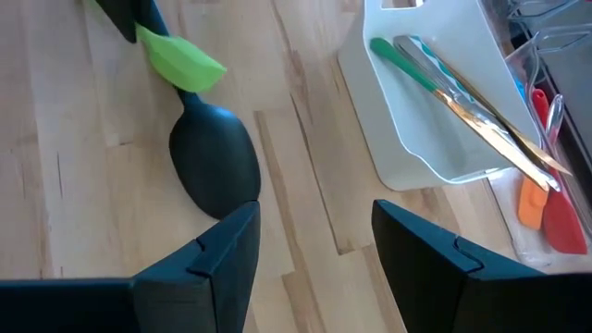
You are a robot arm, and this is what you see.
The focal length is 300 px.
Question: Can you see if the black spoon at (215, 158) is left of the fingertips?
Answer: yes

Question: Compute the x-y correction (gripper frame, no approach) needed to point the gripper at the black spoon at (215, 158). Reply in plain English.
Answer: To center the black spoon at (215, 158) on the tool axis, the gripper moves 7.7 cm to the left and 2.8 cm down.

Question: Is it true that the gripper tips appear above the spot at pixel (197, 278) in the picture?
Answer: Yes.

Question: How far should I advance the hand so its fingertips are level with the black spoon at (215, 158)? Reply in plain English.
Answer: Ignoring sideways offset, the black spoon at (215, 158) is ahead of the fingertips along the tool axis by 14.0 cm.

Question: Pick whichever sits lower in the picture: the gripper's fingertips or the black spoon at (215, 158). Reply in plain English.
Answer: The gripper's fingertips are lower in the picture.

